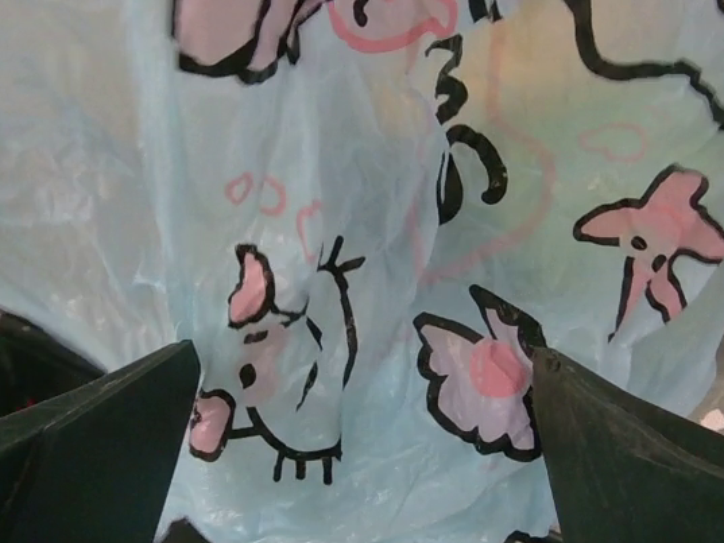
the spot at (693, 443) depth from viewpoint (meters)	0.082
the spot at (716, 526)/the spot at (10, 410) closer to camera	spot at (716, 526)
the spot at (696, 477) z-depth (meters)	0.068
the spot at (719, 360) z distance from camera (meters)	0.231
